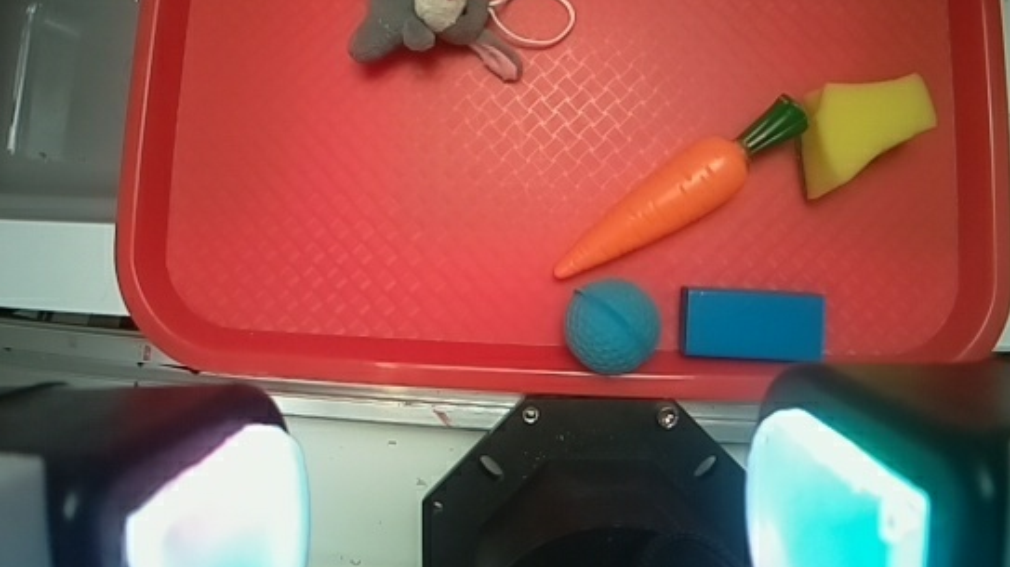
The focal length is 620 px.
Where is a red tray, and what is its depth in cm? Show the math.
Location: (313, 285)
Edge pixels: (136, 66), (1003, 93)
Span in the image = √((1003 - 136)² + (93 - 66)²) = 867 px
True span ≈ 41.6 cm
Distance from the camera = focal length × true span / span in the image = 620 × 41.6 / 867 = 29.7 cm
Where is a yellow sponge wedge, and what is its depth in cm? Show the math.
Location: (863, 123)
Edge pixels: (802, 155), (923, 79)
Span in the image = √((923 - 802)² + (155 - 79)²) = 143 px
True span ≈ 6.1 cm
Distance from the camera = focal length × true span / span in the image = 620 × 6.1 / 143 = 26.4 cm
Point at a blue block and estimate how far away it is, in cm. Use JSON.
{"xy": [752, 322], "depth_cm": 26.9}
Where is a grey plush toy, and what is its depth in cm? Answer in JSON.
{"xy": [428, 0], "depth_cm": 26.8}
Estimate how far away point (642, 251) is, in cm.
28.7
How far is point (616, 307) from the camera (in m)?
0.25
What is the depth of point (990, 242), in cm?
27.0
